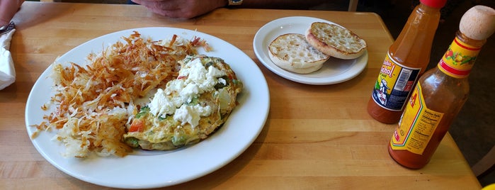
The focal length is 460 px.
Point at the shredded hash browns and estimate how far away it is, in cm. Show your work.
Position in the image: (110, 92)
Edges: (33, 136), (195, 37)
Span in the image = √((195 - 33)² + (136 - 37)²) = 190 px
Physical span ≈ 24.8 cm
Depth = focal length · physical span / span in the image = 460 · 24.8 / 190 = 60.0 cm
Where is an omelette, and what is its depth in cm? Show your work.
Position in the image: (186, 105)
Edges: (132, 147), (233, 71)
Span in the image = √((233 - 132)² + (147 - 71)²) = 126 px
Physical span ≈ 15.1 cm
Depth = focal length · physical span / span in the image = 460 · 15.1 / 126 = 55.1 cm
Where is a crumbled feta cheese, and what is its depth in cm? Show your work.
Position in the image: (187, 93)
Edges: (156, 115), (216, 68)
Span in the image = √((216 - 156)² + (115 - 68)²) = 76 px
Physical span ≈ 9.2 cm
Depth = focal length · physical span / span in the image = 460 · 9.2 / 76 = 55.7 cm
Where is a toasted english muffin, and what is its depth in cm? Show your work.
Position in the image: (335, 40)
Edges: (306, 30), (364, 51)
Span in the image = √((364 - 306)² + (51 - 30)²) = 62 px
Physical span ≈ 9.3 cm
Depth = focal length · physical span / span in the image = 460 · 9.3 / 62 = 69.0 cm
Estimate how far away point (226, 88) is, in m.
0.59
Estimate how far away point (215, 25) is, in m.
0.79
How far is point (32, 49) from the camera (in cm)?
69.9
